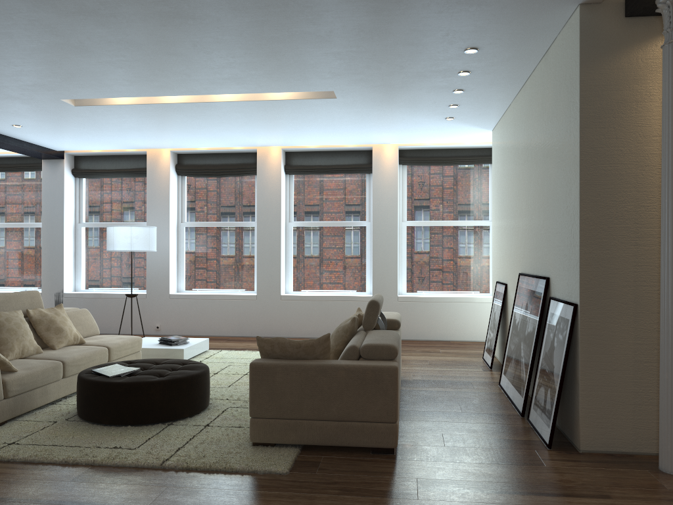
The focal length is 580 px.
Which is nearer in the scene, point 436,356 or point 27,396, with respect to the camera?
point 27,396

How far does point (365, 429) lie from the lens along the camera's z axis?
3828mm

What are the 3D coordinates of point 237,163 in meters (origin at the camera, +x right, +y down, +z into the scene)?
(-1.63, -1.47, 9.61)

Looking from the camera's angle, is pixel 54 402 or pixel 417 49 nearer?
pixel 417 49

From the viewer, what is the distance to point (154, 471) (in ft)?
11.6

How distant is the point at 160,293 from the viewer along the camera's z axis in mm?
9462

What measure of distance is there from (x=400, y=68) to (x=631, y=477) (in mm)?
3689

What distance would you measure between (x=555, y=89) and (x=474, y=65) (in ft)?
2.86

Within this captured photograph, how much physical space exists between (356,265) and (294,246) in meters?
1.06

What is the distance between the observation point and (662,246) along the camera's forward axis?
11.7 ft

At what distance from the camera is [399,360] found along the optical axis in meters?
4.42

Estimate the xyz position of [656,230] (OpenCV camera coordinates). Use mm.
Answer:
(2105, -145, 3837)

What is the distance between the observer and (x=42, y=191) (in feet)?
31.9

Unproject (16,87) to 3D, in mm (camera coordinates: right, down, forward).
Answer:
(-3234, -1665, 5894)

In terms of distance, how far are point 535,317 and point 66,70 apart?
4714 mm

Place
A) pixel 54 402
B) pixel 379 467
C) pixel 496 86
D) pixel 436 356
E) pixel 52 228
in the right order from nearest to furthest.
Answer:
pixel 379 467 < pixel 54 402 < pixel 496 86 < pixel 436 356 < pixel 52 228

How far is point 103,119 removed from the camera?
7263 millimetres

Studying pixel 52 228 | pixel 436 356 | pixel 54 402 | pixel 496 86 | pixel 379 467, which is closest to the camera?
pixel 379 467

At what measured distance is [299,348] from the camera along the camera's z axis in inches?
156

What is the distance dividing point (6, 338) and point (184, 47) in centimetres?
293

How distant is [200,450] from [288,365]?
31.7 inches

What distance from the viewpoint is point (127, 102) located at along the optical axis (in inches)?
258

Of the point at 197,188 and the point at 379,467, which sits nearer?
the point at 379,467
